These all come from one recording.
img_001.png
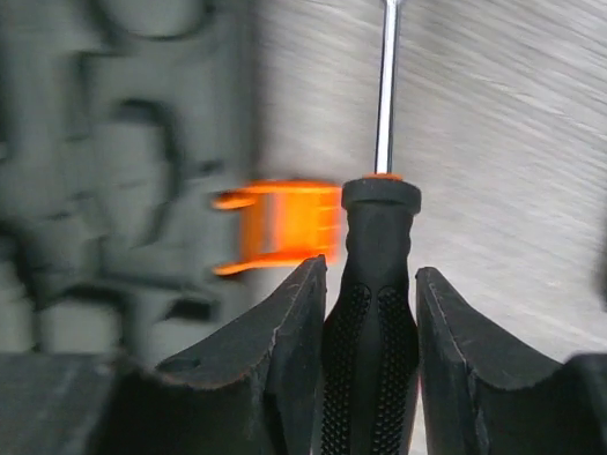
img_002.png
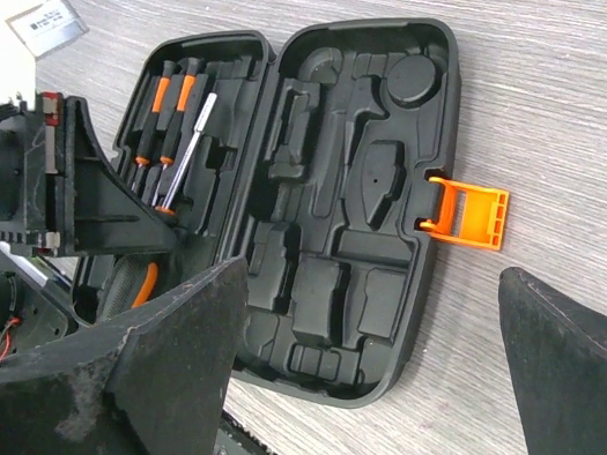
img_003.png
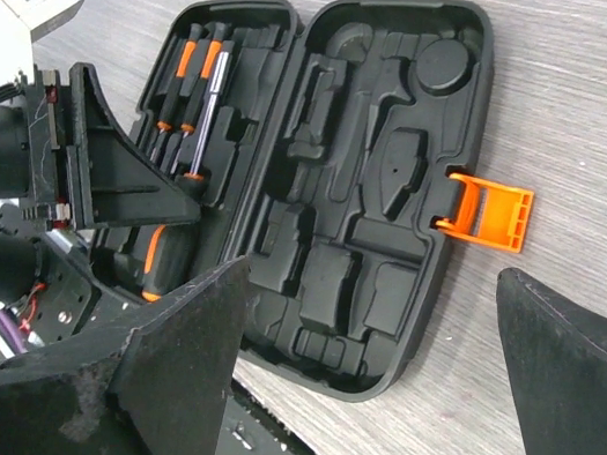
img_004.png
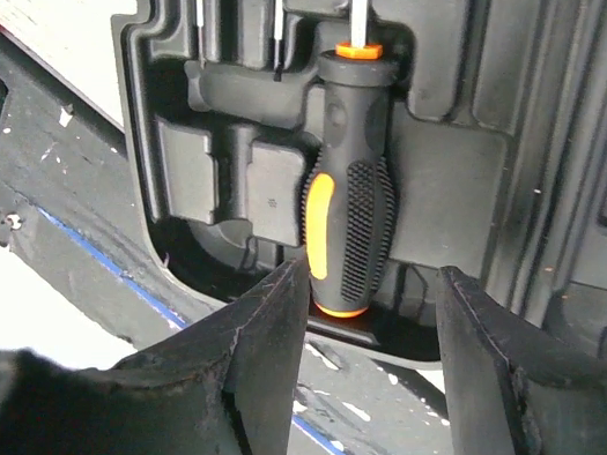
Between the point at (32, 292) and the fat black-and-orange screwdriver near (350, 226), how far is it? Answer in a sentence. A straight line from the fat black-and-orange screwdriver near (350, 226) to the point at (32, 292) would be 0.222 metres long.
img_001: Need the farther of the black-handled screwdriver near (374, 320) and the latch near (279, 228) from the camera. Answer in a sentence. Of the black-handled screwdriver near (374, 320) and the latch near (279, 228), the one farther from the camera is the latch.
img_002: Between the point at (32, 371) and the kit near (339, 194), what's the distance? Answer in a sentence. Measured in 3D, the distance from the point at (32, 371) to the kit near (339, 194) is 0.280 metres.
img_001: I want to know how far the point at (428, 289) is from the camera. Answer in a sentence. The point at (428, 289) has a depth from the camera of 0.116 metres.
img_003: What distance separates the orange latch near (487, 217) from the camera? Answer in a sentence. From the look of it, the orange latch near (487, 217) is 0.280 metres from the camera.
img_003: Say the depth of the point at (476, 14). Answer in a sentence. The depth of the point at (476, 14) is 0.285 metres.
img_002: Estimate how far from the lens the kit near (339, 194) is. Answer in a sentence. The camera depth at the kit near (339, 194) is 0.344 metres.
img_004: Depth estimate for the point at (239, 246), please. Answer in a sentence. Looking through the camera, the point at (239, 246) is about 0.227 metres away.
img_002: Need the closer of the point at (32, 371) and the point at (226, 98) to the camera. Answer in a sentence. Looking at the point at (32, 371) and the point at (226, 98), the camera sits closer to the point at (32, 371).
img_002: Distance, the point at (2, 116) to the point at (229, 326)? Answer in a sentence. In the real scene, the point at (2, 116) and the point at (229, 326) are separated by 0.256 metres, point to point.
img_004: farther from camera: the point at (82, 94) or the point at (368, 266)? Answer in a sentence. Of the point at (82, 94) and the point at (368, 266), the one farther from the camera is the point at (82, 94).
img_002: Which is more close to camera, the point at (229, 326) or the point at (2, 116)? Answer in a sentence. Measured from the camera, the closer of the point at (229, 326) and the point at (2, 116) is the point at (229, 326).
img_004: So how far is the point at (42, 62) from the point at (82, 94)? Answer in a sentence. The distance separating the point at (42, 62) and the point at (82, 94) is roughly 0.025 metres.
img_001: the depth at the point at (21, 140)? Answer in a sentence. The point at (21, 140) is at a depth of 0.222 metres.
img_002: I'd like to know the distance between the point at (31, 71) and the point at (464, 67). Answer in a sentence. The distance separating the point at (31, 71) and the point at (464, 67) is roughly 0.277 metres.
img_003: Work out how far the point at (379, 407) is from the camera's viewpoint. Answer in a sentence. The photo places the point at (379, 407) at a depth of 0.304 metres.
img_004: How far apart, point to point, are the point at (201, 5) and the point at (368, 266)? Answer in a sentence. The estimated distance from the point at (368, 266) to the point at (201, 5) is 0.105 metres.
